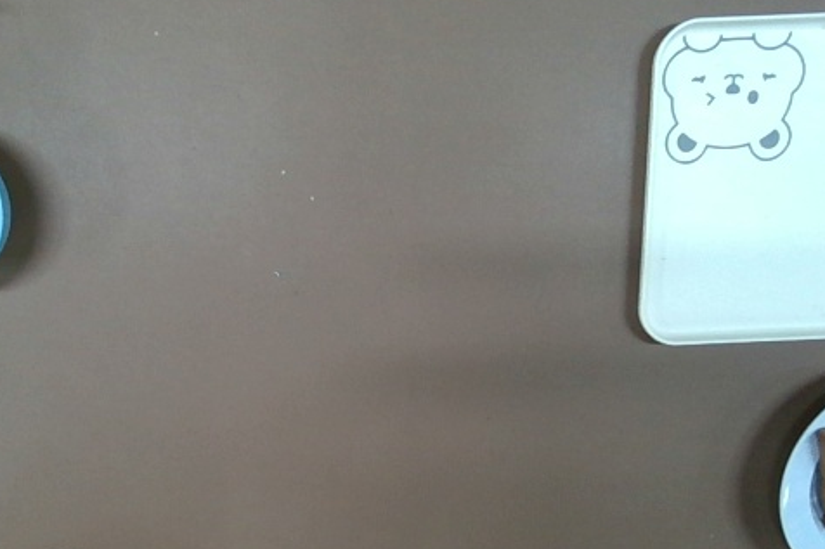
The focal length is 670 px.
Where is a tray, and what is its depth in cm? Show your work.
Pixel: (758, 251)
Endpoints: (757, 18), (757, 340)
Size in pixels = 340 − 18 = 322 px
Physical size ≈ 27.0 cm
Distance = focal length × physical size ÷ size in pixels = 670 × 27.0 ÷ 322 = 56.2 cm
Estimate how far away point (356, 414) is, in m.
0.611
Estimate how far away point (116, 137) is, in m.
0.562
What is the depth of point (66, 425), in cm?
61.2
